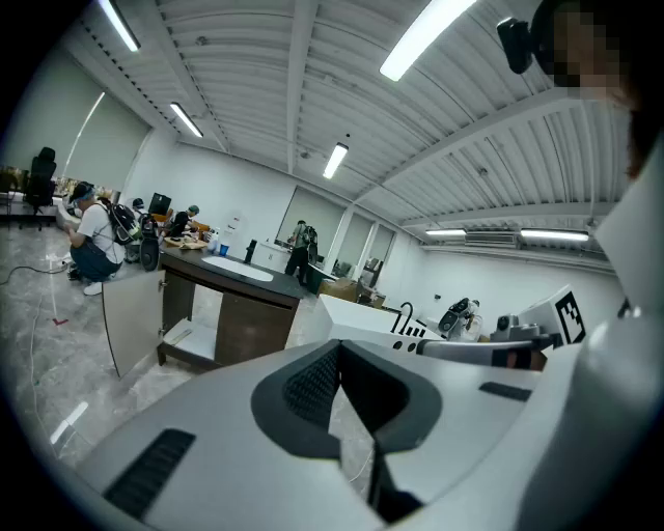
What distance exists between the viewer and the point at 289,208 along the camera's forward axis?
4.143 metres

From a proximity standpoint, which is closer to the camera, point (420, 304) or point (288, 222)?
point (288, 222)

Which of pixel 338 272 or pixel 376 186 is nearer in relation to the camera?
pixel 376 186

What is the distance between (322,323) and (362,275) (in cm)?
384.8

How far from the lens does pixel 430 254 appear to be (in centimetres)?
505.2

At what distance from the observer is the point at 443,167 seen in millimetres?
1887

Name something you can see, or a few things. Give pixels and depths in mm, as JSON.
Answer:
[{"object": "cabinet", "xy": [224, 310], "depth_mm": 690}]

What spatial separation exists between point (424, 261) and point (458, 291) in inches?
66.34

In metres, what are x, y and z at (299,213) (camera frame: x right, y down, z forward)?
(-0.974, -1.463, 4.237)

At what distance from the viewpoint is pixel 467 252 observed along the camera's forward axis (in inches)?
149.13

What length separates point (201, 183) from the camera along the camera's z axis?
3.195 metres

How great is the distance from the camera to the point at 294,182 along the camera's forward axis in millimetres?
4000

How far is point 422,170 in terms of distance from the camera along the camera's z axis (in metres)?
2.194

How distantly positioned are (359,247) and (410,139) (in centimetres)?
336.8

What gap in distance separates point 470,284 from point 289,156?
5.523 meters

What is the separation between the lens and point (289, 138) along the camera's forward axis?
2.219 metres

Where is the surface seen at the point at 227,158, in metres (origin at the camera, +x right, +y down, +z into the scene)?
(-2.912, -2.939, 3.323)
